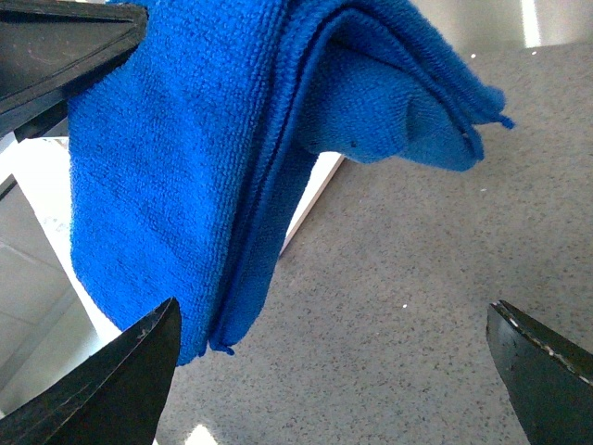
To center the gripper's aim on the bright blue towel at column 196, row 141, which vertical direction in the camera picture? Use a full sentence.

In this camera frame, the fingers aim at the bright blue towel once they move up.

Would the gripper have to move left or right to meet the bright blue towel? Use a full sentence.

The bright blue towel is positioned to the gripper's left.

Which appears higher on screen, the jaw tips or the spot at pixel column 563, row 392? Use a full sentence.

In the frame, the jaw tips appear higher than the spot at pixel column 563, row 392.

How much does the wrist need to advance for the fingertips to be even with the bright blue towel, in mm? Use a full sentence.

Measured along the approach axis, the fingertips are short of the bright blue towel by 46 millimeters.

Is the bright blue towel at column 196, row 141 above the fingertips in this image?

Yes.

